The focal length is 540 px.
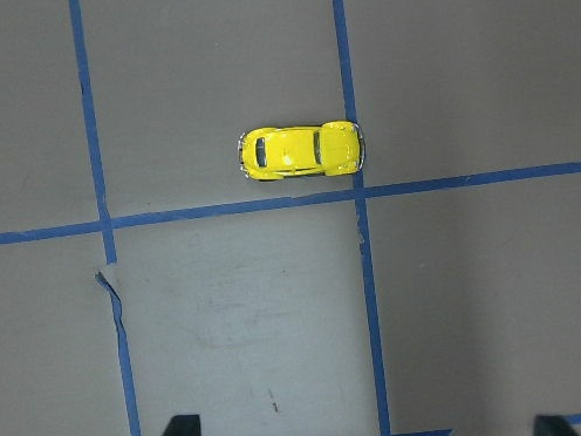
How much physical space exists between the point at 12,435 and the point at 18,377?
5.9 cm

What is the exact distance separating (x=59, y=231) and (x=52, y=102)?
120mm

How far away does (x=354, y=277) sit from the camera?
0.51 meters

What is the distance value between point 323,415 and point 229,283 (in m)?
0.16

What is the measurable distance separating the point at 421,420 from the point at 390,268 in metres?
0.15

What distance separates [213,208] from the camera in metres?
0.52

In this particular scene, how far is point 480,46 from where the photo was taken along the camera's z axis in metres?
0.49

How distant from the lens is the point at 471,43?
0.49 metres

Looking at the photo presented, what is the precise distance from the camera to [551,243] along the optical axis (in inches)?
19.43

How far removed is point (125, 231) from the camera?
0.52 metres

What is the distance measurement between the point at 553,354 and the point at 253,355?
11.26 inches

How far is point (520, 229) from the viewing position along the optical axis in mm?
495

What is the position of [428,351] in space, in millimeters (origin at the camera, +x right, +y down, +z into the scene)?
(131, 127, 507)

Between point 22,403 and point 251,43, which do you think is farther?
point 22,403

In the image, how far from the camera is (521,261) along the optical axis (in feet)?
1.63

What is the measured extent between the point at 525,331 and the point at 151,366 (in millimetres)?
359

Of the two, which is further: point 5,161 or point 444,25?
point 5,161

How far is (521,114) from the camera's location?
1.604ft

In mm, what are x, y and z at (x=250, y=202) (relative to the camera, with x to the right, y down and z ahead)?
(-38, -15, 512)

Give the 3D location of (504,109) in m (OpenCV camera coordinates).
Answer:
(0.196, -0.100, 0.490)

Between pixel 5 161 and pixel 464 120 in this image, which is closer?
pixel 464 120
